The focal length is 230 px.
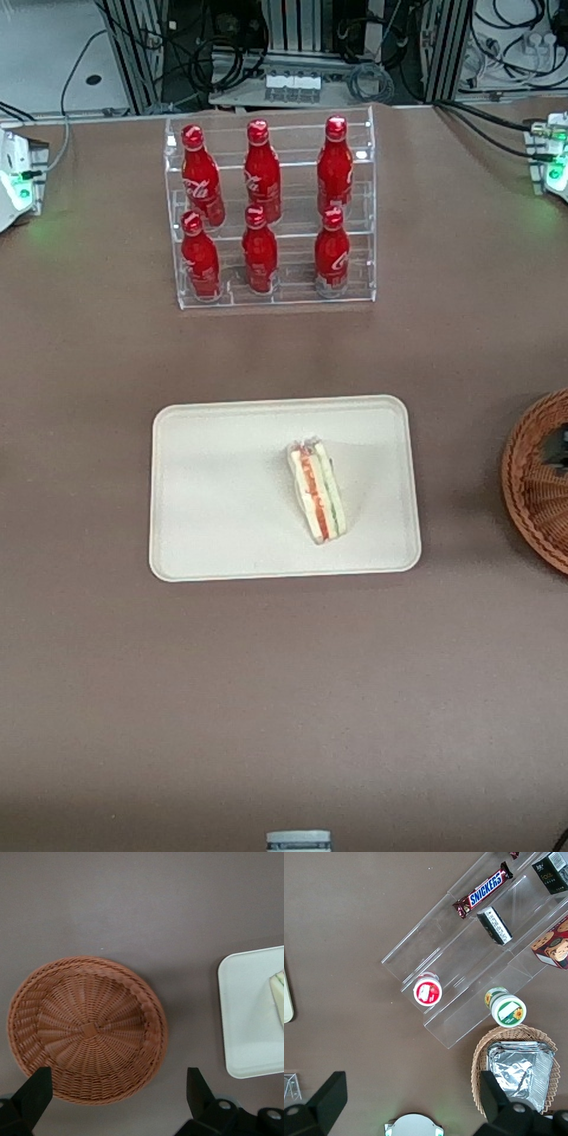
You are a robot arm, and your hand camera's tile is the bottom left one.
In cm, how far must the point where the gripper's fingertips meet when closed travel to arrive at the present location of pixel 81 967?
26.7

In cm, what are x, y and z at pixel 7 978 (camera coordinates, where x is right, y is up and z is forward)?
(-26.5, 3.1, 44.5)

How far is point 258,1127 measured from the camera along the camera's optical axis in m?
0.095

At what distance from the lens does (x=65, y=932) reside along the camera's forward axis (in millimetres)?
427

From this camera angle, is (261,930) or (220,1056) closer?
(261,930)

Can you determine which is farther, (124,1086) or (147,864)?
(124,1086)

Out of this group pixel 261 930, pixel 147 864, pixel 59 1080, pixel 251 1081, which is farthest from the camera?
pixel 251 1081

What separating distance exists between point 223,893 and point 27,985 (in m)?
0.381

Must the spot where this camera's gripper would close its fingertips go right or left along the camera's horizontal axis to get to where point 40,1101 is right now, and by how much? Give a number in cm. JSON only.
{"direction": "left", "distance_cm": 4.4}

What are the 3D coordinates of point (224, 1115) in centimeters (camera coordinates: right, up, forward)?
(3.4, -5.1, 9.6)

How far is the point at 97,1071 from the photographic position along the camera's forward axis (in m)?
0.476

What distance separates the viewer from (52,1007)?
17.54 inches

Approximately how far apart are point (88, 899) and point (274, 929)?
0.347 m

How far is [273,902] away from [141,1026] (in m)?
0.334

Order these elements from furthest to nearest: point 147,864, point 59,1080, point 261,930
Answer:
point 59,1080 → point 261,930 → point 147,864

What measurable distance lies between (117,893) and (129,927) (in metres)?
0.063

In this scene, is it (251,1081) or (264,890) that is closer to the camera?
(264,890)

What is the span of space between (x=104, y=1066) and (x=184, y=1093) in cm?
18.8

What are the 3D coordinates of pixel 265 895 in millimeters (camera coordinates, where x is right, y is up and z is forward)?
(223, 177, 417)

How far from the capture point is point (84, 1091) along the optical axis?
45.9 centimetres

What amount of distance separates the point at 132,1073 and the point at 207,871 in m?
0.404

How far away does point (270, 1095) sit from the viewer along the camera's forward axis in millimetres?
509

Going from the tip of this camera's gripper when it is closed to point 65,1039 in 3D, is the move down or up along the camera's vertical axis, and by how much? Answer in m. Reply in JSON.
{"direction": "down", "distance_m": 0.037}

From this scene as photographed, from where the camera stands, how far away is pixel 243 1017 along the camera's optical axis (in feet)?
1.528

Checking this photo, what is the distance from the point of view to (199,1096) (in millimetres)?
114

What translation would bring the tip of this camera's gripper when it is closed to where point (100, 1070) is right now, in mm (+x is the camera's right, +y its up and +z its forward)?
(-73, -106, 313)

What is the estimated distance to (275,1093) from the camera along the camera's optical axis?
0.508 meters
